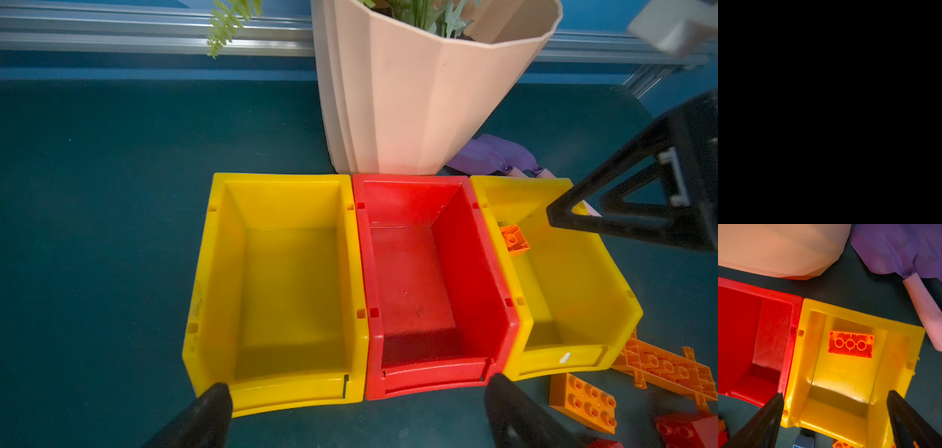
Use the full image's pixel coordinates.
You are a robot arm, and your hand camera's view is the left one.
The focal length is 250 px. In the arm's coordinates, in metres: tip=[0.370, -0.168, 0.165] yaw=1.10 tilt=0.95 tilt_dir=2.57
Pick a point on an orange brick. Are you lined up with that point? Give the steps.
Orange brick: at (515, 239)
Spot straight below the gripper: (331, 385)
Gap right in the picture ≈ 0.210 m
Gap up in the picture ≈ 0.137 m
Picture right, in the arm's axes = (cos(yaw), sin(yaw)) = (cos(1.10), sin(1.10)) = (0.454, 0.891)
Picture up, in the arm's axes = (-sin(yaw), cos(yaw)) = (-0.891, 0.454)
Move = gap right * picture right + gap up * picture up = 0.210 * (0.454, 0.891) + 0.137 * (-0.891, 0.454) = (-0.027, 0.249) m
New position = tip + move = (0.370, -0.168) + (-0.027, 0.249) = (0.343, 0.081) m
Length of the move = sqrt((-0.027)^2 + 0.249^2) = 0.250 m
Lined up (within 0.02 m)? 0.250 >= 0.02, so no
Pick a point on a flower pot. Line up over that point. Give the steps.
Flower pot: at (408, 97)
Spot straight below the gripper: (331, 385)
Gap right in the picture ≈ 0.044 m
Gap up in the picture ≈ 0.176 m
Picture right, in the arm's axes = (cos(yaw), sin(yaw)) = (cos(1.10), sin(1.10)) = (0.454, 0.891)
Picture up, in the arm's axes = (-sin(yaw), cos(yaw)) = (-0.891, 0.454)
Move = gap right * picture right + gap up * picture up = 0.044 * (0.454, 0.891) + 0.176 * (-0.891, 0.454) = (-0.137, 0.119) m
New position = tip + move = (0.370, -0.168) + (-0.137, 0.119) = (0.233, -0.049) m
Length of the move = sqrt((-0.137)^2 + 0.119^2) = 0.181 m
Lined up before moving (within 0.02 m)? 0.181 >= 0.02, so no
